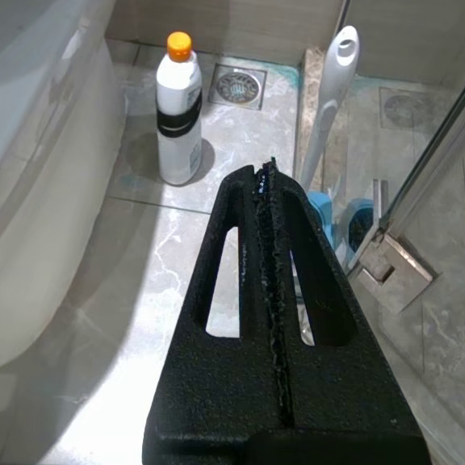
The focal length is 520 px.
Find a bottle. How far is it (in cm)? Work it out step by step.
Location: (179, 113)
Edge pixels: (156, 108), (201, 108)
Apparent size = 201 - 156 = 45 px
Actual size ~ 6.1 cm
Depth = focal length * actual size / apparent size = 520 * 6.1 / 45 = 70.5 cm
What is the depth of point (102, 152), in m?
0.78
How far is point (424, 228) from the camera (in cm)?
39.4
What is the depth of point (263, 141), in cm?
87.3
